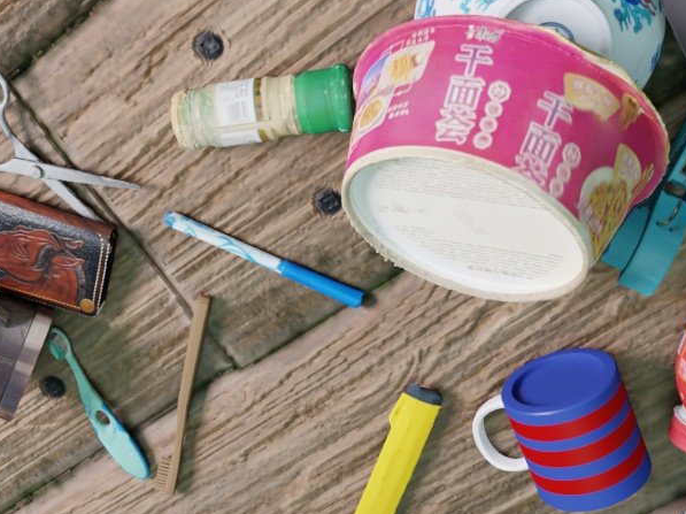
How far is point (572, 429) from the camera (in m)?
0.653
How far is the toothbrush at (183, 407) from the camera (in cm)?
74.8
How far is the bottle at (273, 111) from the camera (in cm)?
64.6
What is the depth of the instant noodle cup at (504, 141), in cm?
57.3
